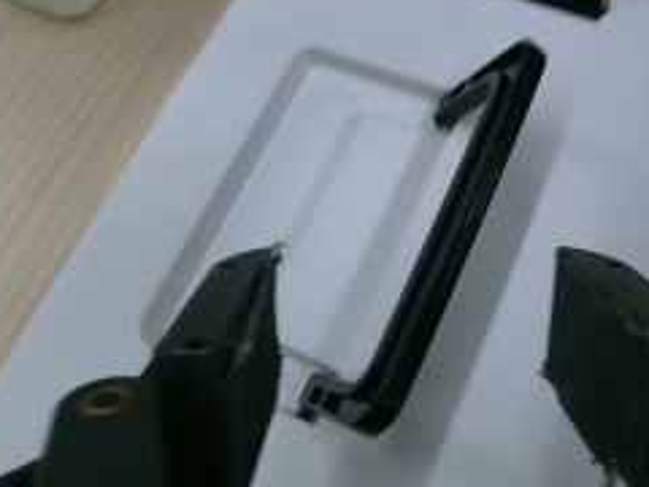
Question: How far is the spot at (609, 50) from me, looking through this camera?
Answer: Roughly 0.188 m.

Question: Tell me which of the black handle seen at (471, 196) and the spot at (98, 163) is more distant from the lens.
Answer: The spot at (98, 163).

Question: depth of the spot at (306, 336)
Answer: Roughly 0.170 m.

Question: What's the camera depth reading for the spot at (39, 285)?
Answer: Roughly 0.216 m.

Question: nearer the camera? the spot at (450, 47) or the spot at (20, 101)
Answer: The spot at (450, 47).

